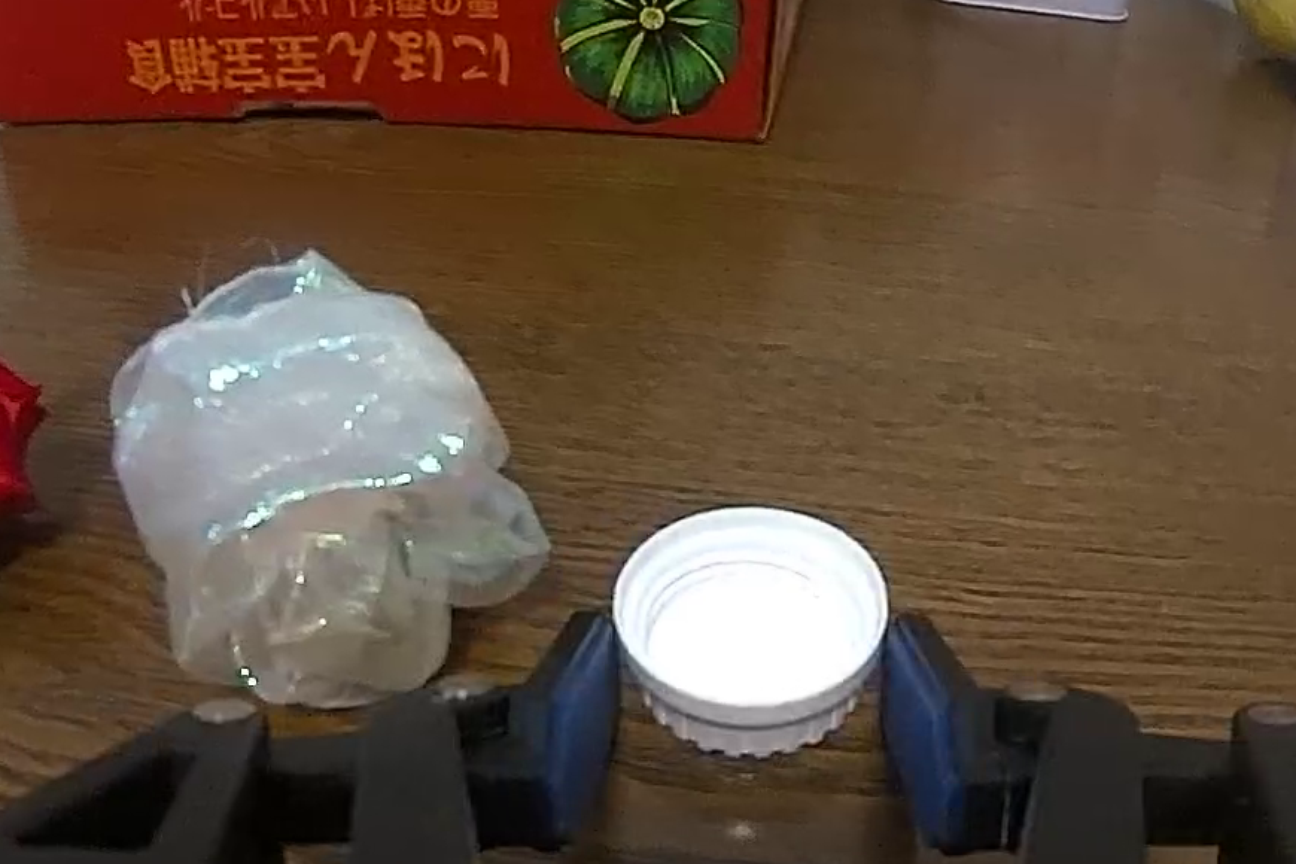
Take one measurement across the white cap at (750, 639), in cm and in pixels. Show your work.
Physical span ≈ 3.6 cm
Edges: (750, 508), (750, 756)
Span in the image = 756 − 508 = 248 px
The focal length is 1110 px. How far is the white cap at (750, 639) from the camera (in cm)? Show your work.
Depth = focal length × physical span / span in the image = 1110 × 3.6 / 248 = 16.1 cm
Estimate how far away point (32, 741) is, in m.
0.15
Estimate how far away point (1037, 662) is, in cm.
17.9
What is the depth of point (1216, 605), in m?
0.19
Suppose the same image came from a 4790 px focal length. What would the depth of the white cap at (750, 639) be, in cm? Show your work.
Depth = focal length × physical span / span in the image = 4790 × 3.6 / 248 = 69.5 cm
